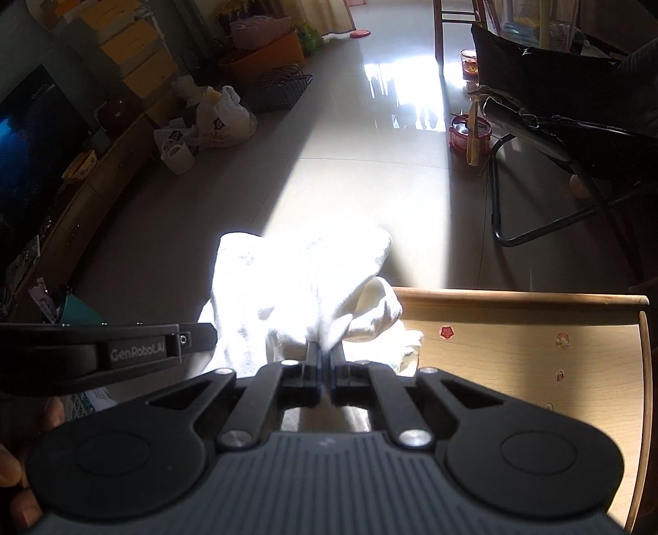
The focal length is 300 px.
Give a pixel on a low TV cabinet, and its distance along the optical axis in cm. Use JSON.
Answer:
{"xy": [82, 197], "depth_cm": 110.6}

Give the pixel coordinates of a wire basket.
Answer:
(275, 90)

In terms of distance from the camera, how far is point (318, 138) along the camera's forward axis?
1.234 metres

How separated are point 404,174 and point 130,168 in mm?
1422

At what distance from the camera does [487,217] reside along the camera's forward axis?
84.7 cm

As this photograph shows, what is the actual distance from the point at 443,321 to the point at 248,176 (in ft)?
3.732

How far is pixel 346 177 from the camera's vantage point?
1.072 metres

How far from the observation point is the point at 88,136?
1.104 m

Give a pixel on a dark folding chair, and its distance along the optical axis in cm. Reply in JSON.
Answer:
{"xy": [567, 164], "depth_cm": 41.3}

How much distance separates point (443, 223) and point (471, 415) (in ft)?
2.988

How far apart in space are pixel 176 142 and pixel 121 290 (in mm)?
794

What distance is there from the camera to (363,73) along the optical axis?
146.3 centimetres

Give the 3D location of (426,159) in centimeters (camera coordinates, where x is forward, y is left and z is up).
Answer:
(102.9, -38.2, 44.0)

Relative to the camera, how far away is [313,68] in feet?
5.366

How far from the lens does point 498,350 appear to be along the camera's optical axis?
268 millimetres

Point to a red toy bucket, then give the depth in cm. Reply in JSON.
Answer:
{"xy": [458, 141], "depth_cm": 97.0}

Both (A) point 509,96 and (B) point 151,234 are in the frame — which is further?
(B) point 151,234

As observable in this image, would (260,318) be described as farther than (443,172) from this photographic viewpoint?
No

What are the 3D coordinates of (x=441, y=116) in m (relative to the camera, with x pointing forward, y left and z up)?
(1.138, -0.521, 0.716)

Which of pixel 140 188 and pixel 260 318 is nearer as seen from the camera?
pixel 260 318

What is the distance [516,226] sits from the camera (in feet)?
2.675
